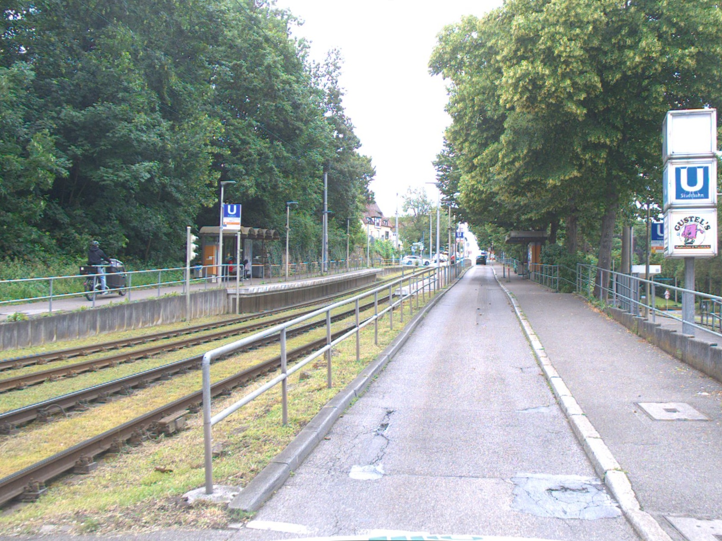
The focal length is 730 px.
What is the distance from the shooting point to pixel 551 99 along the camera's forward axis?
1747 cm

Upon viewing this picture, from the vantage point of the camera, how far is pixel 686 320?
10792mm

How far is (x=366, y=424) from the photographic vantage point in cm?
660

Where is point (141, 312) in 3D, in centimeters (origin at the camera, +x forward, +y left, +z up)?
(2244, 668, -121)

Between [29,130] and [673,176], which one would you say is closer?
[673,176]

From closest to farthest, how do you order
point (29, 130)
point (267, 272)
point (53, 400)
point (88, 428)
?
1. point (88, 428)
2. point (53, 400)
3. point (29, 130)
4. point (267, 272)

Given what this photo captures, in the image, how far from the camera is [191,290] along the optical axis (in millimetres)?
31264

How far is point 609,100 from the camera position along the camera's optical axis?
61.5ft

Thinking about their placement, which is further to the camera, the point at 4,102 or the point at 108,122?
the point at 108,122

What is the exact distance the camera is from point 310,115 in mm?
44522

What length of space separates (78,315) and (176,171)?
14445mm

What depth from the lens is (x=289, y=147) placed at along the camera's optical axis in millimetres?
46275

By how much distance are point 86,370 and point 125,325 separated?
26.6 ft

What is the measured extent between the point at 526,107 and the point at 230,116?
2608 cm

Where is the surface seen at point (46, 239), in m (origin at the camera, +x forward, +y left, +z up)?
(26.76, 11.35, 1.06)

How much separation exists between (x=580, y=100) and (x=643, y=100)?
327 centimetres

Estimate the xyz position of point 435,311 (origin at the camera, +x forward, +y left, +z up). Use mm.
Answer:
(20829, -2126, -1118)

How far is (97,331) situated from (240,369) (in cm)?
773

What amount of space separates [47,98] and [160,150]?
4.74m

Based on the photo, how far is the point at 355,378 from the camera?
943cm

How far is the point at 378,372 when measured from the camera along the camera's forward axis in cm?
1009

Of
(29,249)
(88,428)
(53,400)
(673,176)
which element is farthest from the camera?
(29,249)

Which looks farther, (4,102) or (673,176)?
(4,102)
